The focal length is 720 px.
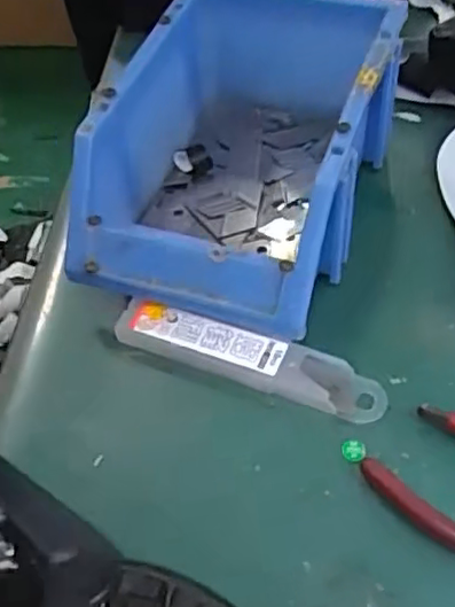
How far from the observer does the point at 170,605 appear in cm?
22.1

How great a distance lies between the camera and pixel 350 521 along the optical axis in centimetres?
28.6

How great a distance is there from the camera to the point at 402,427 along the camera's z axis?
31.0cm

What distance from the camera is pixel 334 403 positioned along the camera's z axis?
31.5cm

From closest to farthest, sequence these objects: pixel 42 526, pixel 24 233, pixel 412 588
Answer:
pixel 42 526, pixel 412 588, pixel 24 233

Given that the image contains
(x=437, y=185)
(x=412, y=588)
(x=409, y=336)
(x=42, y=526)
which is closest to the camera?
(x=42, y=526)

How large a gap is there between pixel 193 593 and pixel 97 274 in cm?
16.5

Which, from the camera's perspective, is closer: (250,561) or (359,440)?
(250,561)

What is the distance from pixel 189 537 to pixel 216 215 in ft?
0.570

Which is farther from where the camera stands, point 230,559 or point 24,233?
point 24,233

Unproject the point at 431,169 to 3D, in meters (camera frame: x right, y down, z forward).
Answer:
(0.111, -0.073, 0.398)

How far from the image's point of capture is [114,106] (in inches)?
13.70

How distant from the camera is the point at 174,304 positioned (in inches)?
13.45

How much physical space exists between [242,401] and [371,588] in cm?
9.8

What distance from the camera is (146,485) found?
303 millimetres

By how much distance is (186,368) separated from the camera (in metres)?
0.336

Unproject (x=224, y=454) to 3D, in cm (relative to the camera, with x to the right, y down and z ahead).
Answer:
(-0.1, 6.6, 30.8)

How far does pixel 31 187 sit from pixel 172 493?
1281 millimetres

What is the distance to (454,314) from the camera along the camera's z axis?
341mm

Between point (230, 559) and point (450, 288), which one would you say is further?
point (450, 288)

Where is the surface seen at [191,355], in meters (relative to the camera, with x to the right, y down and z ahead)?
(-0.016, 0.024, 0.334)

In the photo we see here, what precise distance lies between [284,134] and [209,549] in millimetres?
247

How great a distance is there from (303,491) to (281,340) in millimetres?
68
